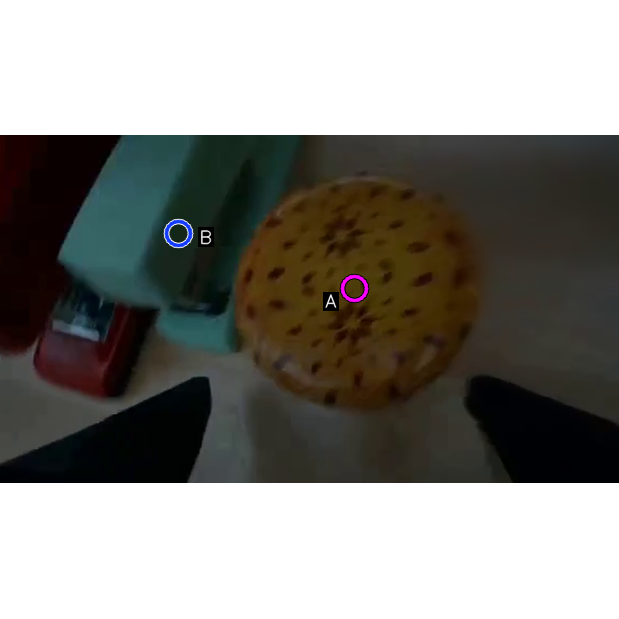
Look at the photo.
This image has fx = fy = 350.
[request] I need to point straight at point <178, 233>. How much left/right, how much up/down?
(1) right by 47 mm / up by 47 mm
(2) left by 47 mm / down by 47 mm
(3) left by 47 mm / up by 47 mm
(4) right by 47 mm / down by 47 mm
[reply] 3
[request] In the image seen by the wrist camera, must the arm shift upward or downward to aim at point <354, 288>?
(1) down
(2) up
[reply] 2
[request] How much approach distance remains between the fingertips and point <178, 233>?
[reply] 6 mm
